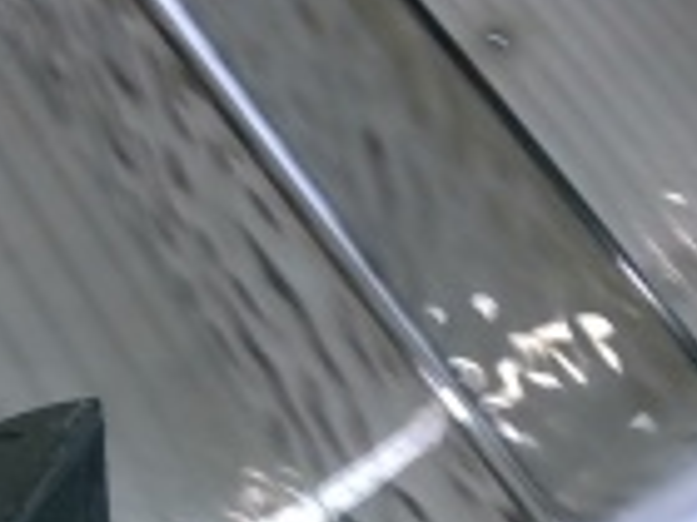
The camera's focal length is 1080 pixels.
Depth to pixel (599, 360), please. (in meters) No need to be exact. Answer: 0.26 meters
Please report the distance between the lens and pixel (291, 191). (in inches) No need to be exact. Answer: 11 inches
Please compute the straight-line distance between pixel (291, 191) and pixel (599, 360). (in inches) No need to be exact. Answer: 3 inches
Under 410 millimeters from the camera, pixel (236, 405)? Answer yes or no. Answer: Yes
